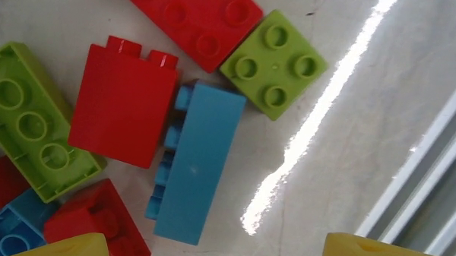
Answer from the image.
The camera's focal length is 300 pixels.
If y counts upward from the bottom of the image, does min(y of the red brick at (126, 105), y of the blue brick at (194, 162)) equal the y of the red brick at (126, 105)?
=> No
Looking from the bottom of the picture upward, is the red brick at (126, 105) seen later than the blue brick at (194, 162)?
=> Yes
